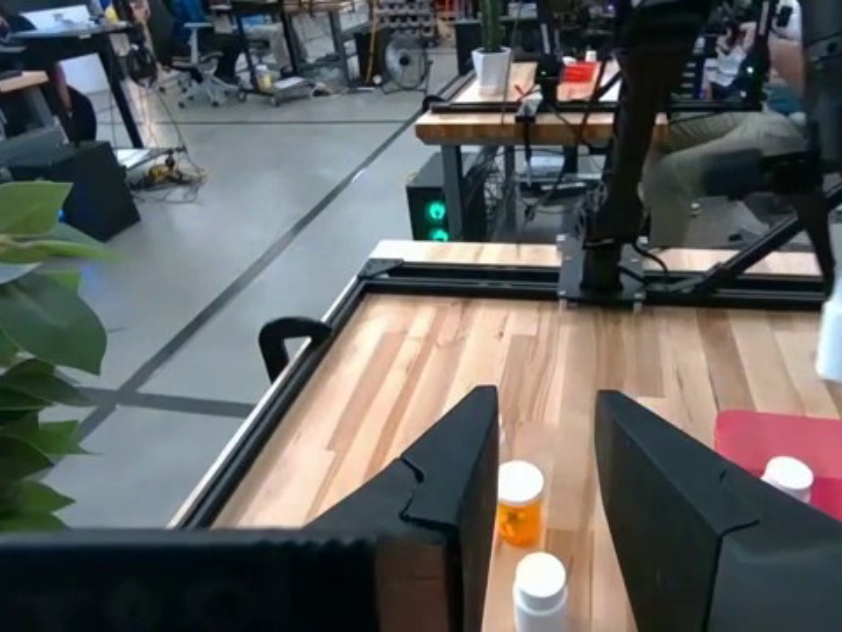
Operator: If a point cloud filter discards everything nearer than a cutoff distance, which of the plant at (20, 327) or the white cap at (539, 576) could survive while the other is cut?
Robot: the white cap
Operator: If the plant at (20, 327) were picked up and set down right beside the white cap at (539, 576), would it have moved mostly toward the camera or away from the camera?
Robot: away from the camera
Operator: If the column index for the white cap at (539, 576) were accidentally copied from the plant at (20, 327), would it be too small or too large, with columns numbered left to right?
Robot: too small
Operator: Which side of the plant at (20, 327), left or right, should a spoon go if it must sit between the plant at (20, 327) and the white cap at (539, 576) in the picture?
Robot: right
